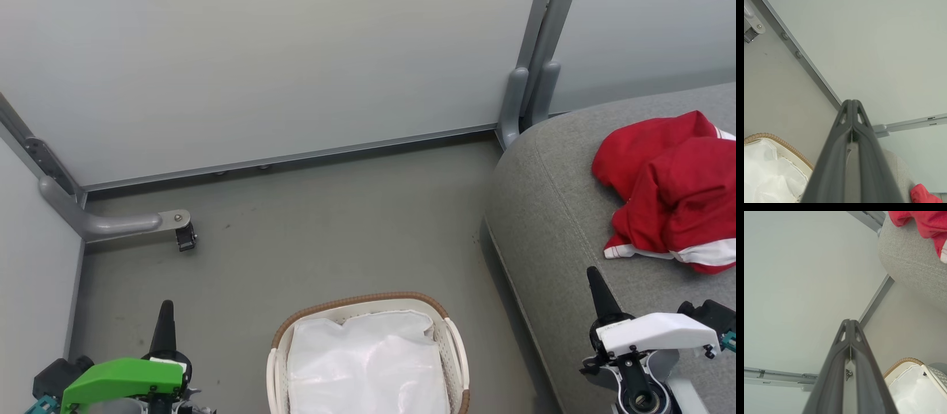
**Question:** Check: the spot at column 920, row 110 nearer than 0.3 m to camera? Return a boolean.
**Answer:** False

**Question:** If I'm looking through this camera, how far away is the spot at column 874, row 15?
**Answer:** I'd estimate 0.501 m.

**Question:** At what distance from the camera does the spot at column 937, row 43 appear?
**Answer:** Roughly 0.520 m from the viewpoint.

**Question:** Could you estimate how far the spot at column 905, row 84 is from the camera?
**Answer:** About 0.665 m from the camera.

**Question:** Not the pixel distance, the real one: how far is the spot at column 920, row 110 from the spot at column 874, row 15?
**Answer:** About 0.505 m.

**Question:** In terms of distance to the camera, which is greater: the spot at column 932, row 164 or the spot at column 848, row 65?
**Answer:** Probably the spot at column 932, row 164.

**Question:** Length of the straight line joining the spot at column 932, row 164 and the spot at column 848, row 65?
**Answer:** Just about 0.946 m.

